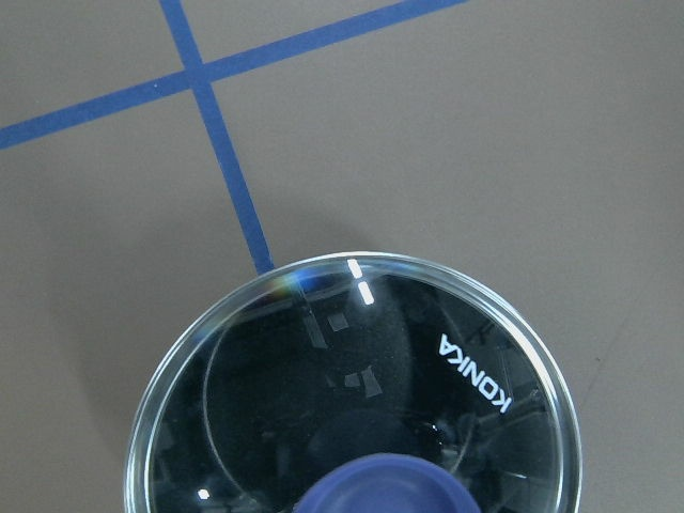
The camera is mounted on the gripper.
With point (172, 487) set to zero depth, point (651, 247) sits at 3.2 inches.
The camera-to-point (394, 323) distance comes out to 8.7 inches.
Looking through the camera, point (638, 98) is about 11.3 inches away.
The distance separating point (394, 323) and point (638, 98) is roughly 8.0 inches.
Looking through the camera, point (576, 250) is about 11.4 inches away.
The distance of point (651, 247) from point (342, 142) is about 7.6 inches.
